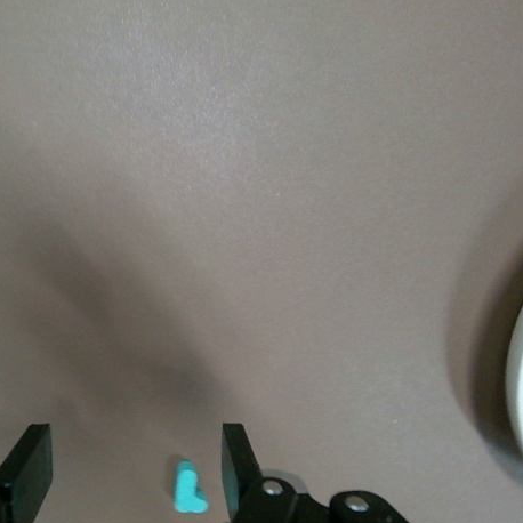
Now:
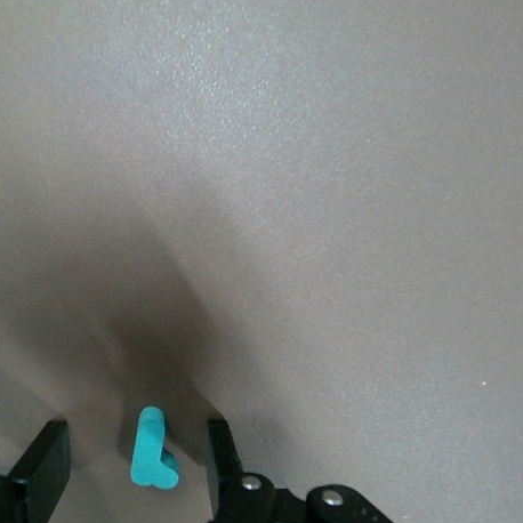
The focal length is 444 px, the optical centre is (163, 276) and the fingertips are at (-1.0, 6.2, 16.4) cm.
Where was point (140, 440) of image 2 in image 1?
[179, 483]
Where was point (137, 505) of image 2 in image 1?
out of view
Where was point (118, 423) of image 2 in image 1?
[162, 473]
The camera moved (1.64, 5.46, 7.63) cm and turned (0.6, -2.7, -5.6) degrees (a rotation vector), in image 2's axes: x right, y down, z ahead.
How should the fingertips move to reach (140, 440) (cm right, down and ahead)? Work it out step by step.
In image 1: (179, 483)
Lens distortion: small
With the camera's turn undone = (179, 483) rotated by (-0.6, 2.7, 5.6) degrees = (179, 491)
Disparity in y = 491 − 440 = 51 px
Pixels from centre = 491 − 276 = 215 px
Depth = (focal length × move down − pixels from centre × move ahead) ÷ disparity = (444 × 5.46 − 215 × 7.63) ÷ 51 = (2424.24 − 1640.45) ÷ 51 = 783.79 ÷ 51 = 15.4 cm
Right of the camera = (x − centre x) × depth ÷ focal length = (140 − 163) × 15.4 ÷ 444 = -0.8 cm
Down from the camera = (y − centre y) × depth ÷ focal length = (440 − 276) × 15.4 ÷ 444 = 5.7 cm
From the fingertips = (right, down, depth) − fingertips = (-0.8, 5.7, 15.4) − (-1.0, 6.2, 16.4) = (0.2, -0.5, -1.0) cm
Between the fingers? yes
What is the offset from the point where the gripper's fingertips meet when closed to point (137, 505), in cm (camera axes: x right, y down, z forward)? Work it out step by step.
In image 1: out of view, so can't triangulate
Depth ≈ 15.9 cm
Right of the camera = (x − centre x) × depth ÷ focal length = (137 − 163) × 15.9 ÷ 444 = -0.9 cm
Down from the camera = (y − centre y) × depth ÷ focal length = (505 − 276) × 15.9 ÷ 444 = 8.2 cm
From the fingertips = (right, down, depth) − fingertips = (-0.9, 8.2, 15.9) − (-1.0, 6.2, 16.4) = (0.1, 2.0, -0.5) cm
Between the fingers? no
